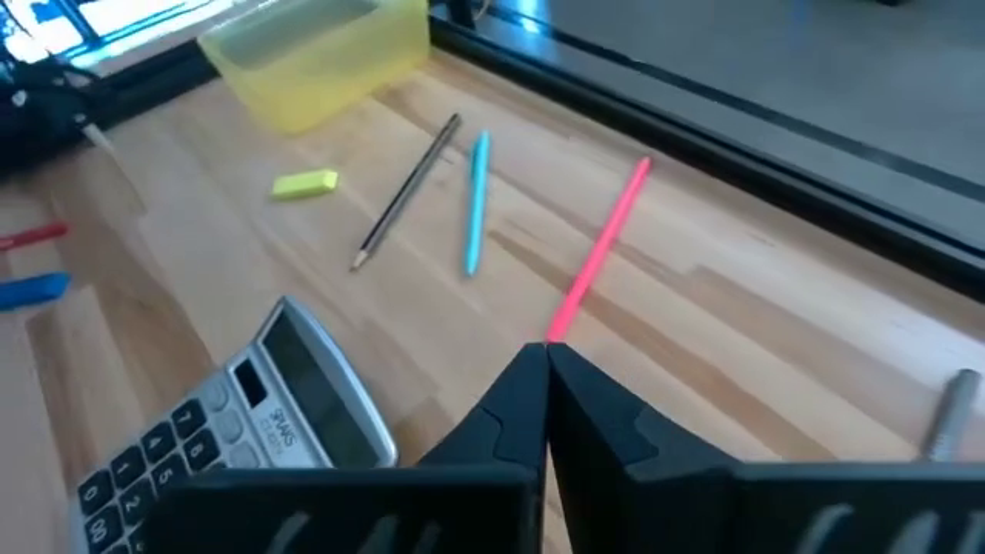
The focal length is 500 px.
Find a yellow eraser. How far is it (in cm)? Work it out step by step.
Pixel: (302, 185)
Opposite edges: (272, 190), (336, 179)
Size in the image = √((336 − 272)² + (190 − 179)²) = 65 px
Actual size ≈ 5.0 cm
Distance = focal length × actual size ÷ size in the image = 500 × 5.0 ÷ 65 = 38.5 cm
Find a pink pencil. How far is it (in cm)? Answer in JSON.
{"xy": [565, 313], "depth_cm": 28.4}
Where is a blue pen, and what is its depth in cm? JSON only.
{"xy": [480, 153], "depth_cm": 38.3}
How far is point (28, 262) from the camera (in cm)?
37.8
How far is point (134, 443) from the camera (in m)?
0.248
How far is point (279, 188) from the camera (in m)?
0.387
